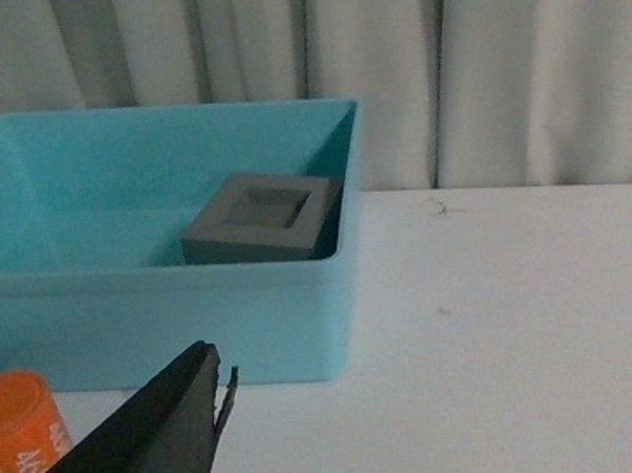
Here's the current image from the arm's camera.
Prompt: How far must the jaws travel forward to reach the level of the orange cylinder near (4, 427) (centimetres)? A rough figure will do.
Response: 15 cm.

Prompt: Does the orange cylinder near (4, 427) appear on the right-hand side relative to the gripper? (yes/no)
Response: No.

